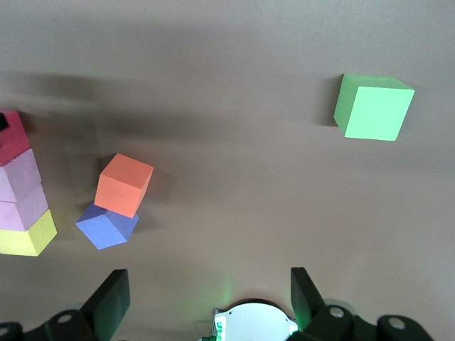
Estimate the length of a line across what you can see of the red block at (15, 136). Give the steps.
Actual size ≈ 6.7 cm
Edges: (15, 111), (15, 158)
Size in the image = 158 − 111 = 47 px
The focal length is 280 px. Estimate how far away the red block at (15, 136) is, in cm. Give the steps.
Depth = focal length × actual size ÷ size in the image = 280 × 6.7 ÷ 47 = 39.9 cm
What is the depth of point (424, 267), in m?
0.508
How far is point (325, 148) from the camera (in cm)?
39.6
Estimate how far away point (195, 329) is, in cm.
66.9
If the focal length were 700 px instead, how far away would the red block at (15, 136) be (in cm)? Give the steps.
Depth = focal length × actual size ÷ size in the image = 700 × 6.7 ÷ 47 = 99.8 cm
